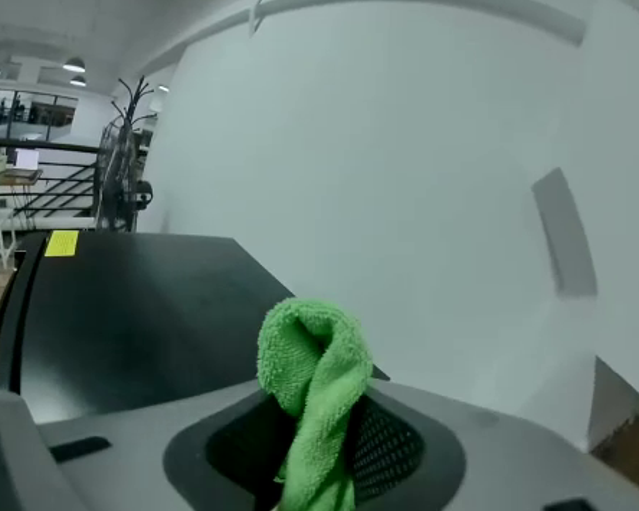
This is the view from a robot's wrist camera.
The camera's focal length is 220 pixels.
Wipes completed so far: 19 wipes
**Distance of the cloth @ (313, 386) from the lens, in meters? Digits only.**
0.079

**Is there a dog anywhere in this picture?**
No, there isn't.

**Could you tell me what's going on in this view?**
A fuzzy green cloth is held up in the foreground by a dark gripper, in front of a large pale wall. To the left is a smooth black surface with a small yellow note on it. Farther back there are a tall fan, black railings and hanging lamps in an indoor space.

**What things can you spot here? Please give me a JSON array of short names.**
["green cloth", "black panel", "yellow note", "fan", "black railings", "hanging lamps", "pale wall"]

**dist the cloth @ (313, 386) to point (148, 326), in meters? Digits only.**
0.196

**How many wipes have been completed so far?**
19 wipes

